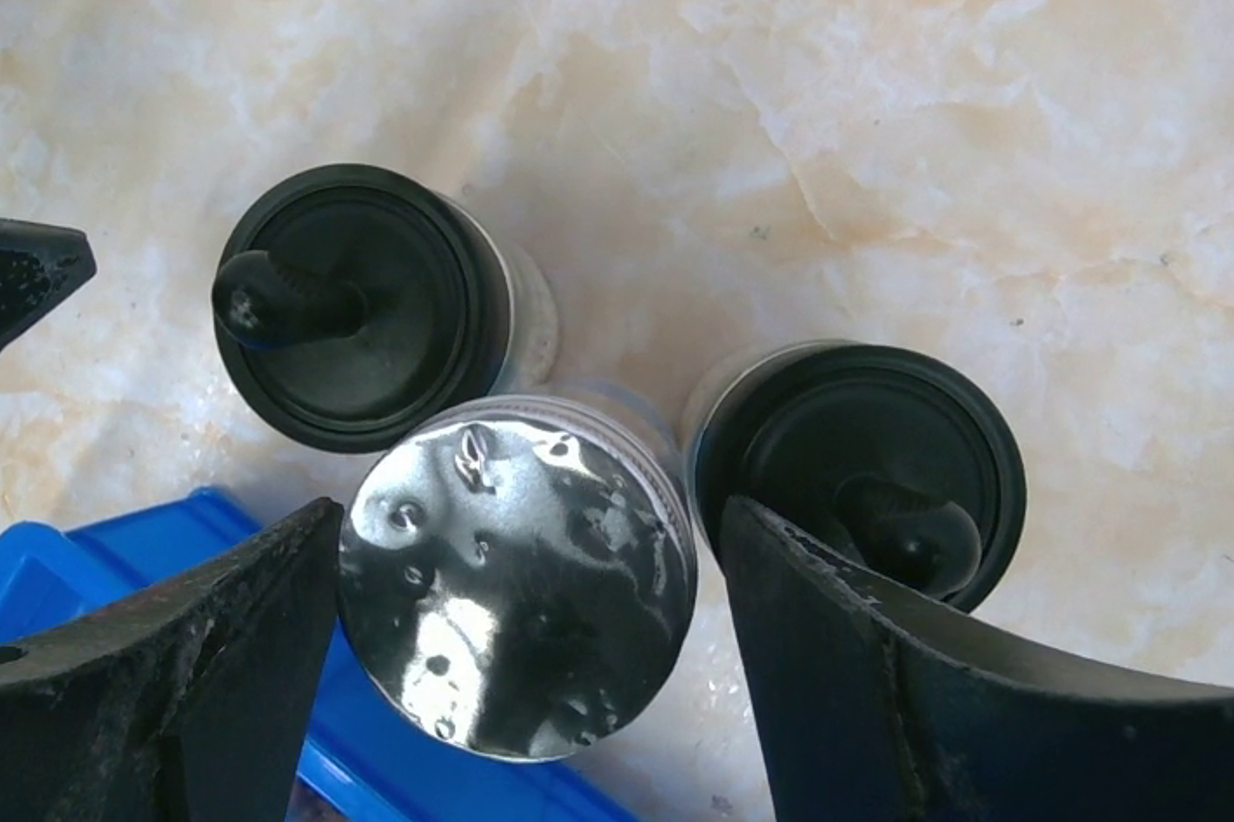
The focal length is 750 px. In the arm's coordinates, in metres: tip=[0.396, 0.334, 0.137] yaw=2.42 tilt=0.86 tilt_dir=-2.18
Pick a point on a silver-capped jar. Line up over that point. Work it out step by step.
Silver-capped jar: at (518, 560)
Going straight down, the gripper lands at: (533, 513)
Error right in the picture ≈ 0.003 m
Error up in the picture ≈ -0.002 m
Picture right, in the arm's axes = (cos(yaw), sin(yaw)) = (cos(2.42), sin(2.42)) = (-0.751, 0.661)
Picture up, in the arm's axes = (-sin(yaw), cos(yaw)) = (-0.661, -0.751)
Move = error right · picture right + error up · picture up = 0.003 · (-0.751, 0.661) + (-0.002) · (-0.661, -0.751) = (-0.001, 0.003) m
Target = tip + move = (0.396, 0.334) + (-0.001, 0.003) = (0.395, 0.337) m
Distance to move = √((-0.001)² + 0.003²) = 0.003 m
Already lined up (within 0.02 m)? 0.003 < 0.02, so yes
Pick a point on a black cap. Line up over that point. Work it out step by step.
Black cap: at (360, 284)
Going straight down, the gripper lands at: (533, 513)
Error right in the picture ≈ -0.037 m
Error up in the picture ≈ 0.046 m
Picture right, in the arm's axes = (cos(yaw), sin(yaw)) = (cos(2.42), sin(2.42)) = (-0.751, 0.661)
Picture up, in the arm's axes = (-sin(yaw), cos(yaw)) = (-0.661, -0.751)
Move = error right · picture right + error up · picture up = -0.037 · (-0.751, 0.661) + 0.046 · (-0.661, -0.751) = (-0.003, -0.059) m
Target = tip + move = (0.396, 0.334) + (-0.003, -0.059) = (0.393, 0.275) m
Distance to move = √((-0.003)² + (-0.059)²) = 0.059 m
Already lined up (within 0.02 m)? 0.059 ≥ 0.02, so no
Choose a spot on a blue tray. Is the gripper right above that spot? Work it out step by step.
Blue tray: at (53, 574)
Going straight down, the gripper lands at: (533, 513)
Error right in the picture ≈ -0.141 m
Error up in the picture ≈ -0.027 m
Picture right, in the arm's axes = (cos(yaw), sin(yaw)) = (cos(2.42), sin(2.42)) = (-0.751, 0.661)
Picture up, in the arm's axes = (-sin(yaw), cos(yaw)) = (-0.661, -0.751)
Move = error right · picture right + error up · picture up = -0.141 · (-0.751, 0.661) + (-0.027) · (-0.661, -0.751) = (0.124, -0.073) m
Target = tip + move = (0.396, 0.334) + (0.124, -0.073) = (0.520, 0.261) m
Distance to move = √(0.124² + (-0.073)²) = 0.144 m
Lined up (within 0.02 m)? 0.144 ≥ 0.02, so no
